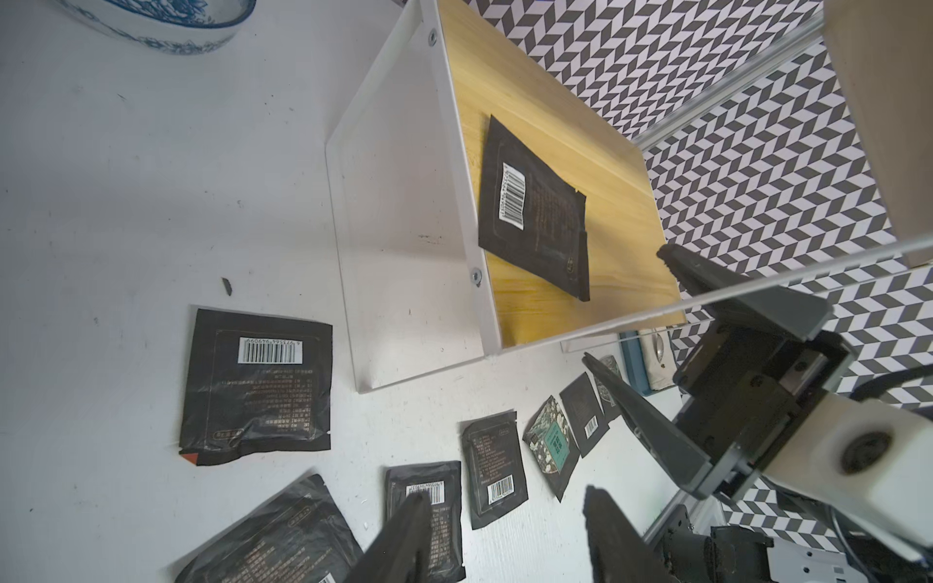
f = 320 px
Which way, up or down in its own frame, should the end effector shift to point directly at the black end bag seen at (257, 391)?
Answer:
down
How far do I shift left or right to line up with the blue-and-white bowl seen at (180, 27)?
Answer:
left: 181 millimetres
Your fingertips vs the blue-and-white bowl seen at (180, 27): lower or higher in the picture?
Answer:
lower
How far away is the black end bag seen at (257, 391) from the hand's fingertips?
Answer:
199 millimetres
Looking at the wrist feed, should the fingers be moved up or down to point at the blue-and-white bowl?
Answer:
up
